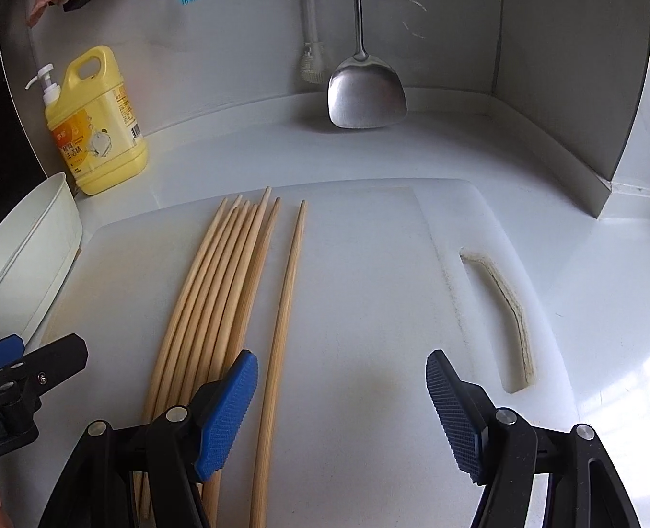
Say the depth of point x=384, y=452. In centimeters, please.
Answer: 10.7 cm
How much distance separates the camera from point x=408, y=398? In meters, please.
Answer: 0.122 m
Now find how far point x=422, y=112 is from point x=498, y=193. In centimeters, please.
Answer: 21.9 cm
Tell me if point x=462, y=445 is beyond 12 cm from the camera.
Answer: no
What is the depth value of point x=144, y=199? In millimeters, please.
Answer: 304 mm
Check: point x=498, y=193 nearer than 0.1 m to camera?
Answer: no
